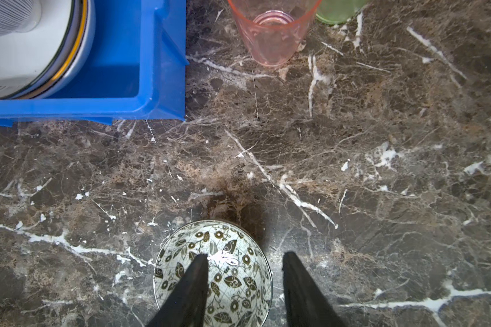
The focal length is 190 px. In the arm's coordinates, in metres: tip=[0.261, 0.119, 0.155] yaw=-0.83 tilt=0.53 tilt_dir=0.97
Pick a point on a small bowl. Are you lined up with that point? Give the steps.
Small bowl: pixel (239, 272)
Where the gripper would land: (259, 202)
Offset right in the image ~ -0.024 m
Offset up in the image ~ -0.077 m
Image right, in the arm's axes = (cos(yaw), sin(yaw)) = (cos(-0.83), sin(-0.83)) = (0.675, -0.738)
Image up, in the arm's axes = (-sin(yaw), cos(yaw)) = (0.738, 0.675)
Move = offset right * image right + offset up * image up = -0.024 * (0.675, -0.738) + (-0.077) * (0.738, 0.675) = (-0.073, -0.034) m
New position = tip + move = (0.261, 0.119) + (-0.073, -0.034) = (0.188, 0.085) m
Distance to move = sqrt((-0.073)**2 + (-0.034)**2) = 0.081 m
Lined up (within 0.02 m)? 0.081 >= 0.02, so no
